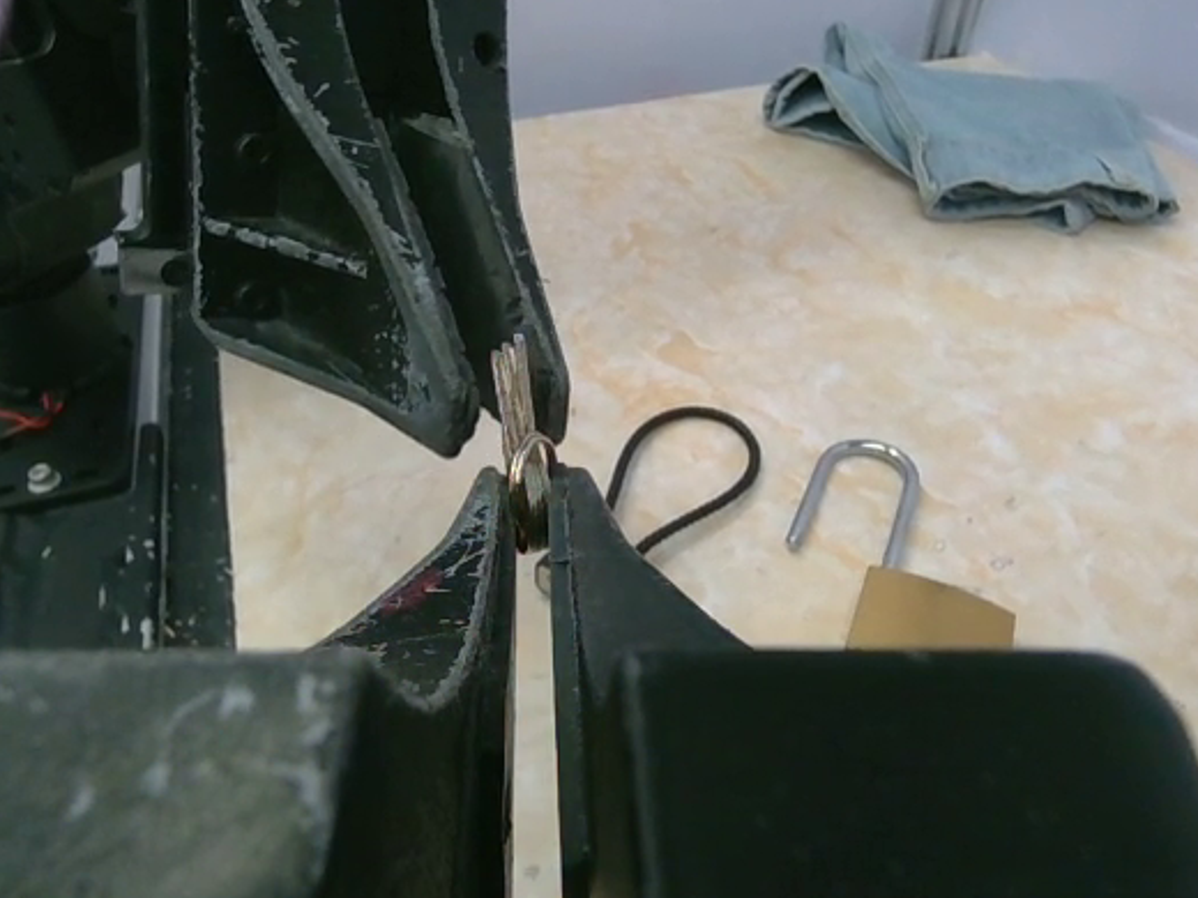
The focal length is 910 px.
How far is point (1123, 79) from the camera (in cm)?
73.2
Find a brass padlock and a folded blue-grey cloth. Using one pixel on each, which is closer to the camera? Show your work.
Brass padlock: at (931, 606), depth ≈ 34.4 cm
Folded blue-grey cloth: at (977, 139), depth ≈ 60.1 cm
Depths: 34.4 < 60.1
Closer: brass padlock
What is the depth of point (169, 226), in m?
0.189
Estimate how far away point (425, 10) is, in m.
0.174
